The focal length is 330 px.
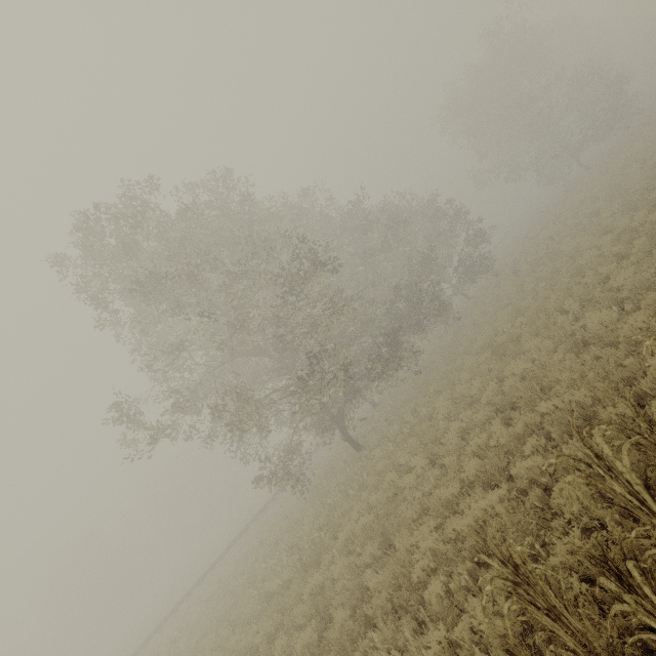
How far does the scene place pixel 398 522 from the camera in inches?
344

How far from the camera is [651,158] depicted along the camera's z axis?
16500mm

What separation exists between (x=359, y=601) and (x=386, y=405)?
1510 cm

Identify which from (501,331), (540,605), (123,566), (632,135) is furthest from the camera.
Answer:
(123,566)

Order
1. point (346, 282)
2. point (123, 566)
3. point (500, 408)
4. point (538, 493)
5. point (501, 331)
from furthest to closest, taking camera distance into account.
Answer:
point (123, 566) > point (346, 282) > point (501, 331) > point (500, 408) > point (538, 493)

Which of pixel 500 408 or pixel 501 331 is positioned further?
pixel 501 331

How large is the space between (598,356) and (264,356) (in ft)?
47.6

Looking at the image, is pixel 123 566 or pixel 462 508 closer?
pixel 462 508

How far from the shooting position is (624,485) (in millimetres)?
3545

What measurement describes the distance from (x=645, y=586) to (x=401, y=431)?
12.3 m

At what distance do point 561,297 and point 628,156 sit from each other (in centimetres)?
2109

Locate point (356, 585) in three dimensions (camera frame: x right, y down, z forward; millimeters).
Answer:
(642, 5873, 7473)

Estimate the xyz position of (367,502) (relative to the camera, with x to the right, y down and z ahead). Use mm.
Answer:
(1423, 6302, 11828)

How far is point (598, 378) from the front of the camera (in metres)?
6.06

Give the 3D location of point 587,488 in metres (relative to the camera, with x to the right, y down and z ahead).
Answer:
(3.57, 2.20, 4.51)

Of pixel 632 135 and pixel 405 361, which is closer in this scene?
pixel 405 361

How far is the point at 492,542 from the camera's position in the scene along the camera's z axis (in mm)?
3514
